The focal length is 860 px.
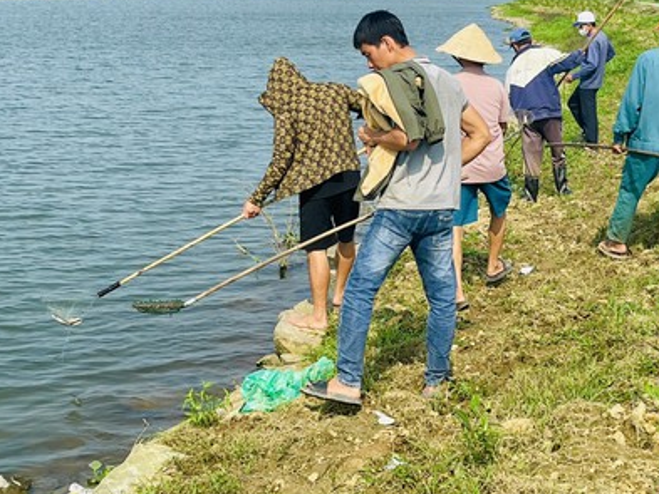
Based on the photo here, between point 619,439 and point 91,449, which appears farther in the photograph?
point 91,449

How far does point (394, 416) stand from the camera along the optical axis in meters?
5.76

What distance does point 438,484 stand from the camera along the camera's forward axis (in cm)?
463

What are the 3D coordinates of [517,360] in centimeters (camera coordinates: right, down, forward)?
(142, 86, 645)

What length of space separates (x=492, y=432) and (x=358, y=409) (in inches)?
46.0

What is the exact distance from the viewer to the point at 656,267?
8.04 metres

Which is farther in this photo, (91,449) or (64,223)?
(64,223)

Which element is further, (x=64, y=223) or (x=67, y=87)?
(x=67, y=87)

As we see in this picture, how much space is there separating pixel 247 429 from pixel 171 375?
3057mm

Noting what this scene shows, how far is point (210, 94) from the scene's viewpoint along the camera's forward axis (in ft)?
102

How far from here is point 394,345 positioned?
23.1 feet

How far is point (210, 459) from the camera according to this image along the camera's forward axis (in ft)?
18.5

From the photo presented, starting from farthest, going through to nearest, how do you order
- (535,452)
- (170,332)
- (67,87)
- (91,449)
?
(67,87)
(170,332)
(91,449)
(535,452)

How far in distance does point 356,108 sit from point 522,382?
9.03 feet

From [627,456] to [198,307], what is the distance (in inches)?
272

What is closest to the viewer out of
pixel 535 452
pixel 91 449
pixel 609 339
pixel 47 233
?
pixel 535 452

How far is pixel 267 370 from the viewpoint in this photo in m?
6.84

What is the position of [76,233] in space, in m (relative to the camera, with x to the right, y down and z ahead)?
(-3.95, -0.22, 13.98)

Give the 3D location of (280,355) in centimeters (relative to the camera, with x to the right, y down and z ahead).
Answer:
(-45, 103, 827)

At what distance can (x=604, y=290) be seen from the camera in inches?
301

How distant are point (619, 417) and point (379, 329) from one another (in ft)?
8.86

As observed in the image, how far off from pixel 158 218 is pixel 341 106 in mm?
8270

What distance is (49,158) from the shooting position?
64.7 feet
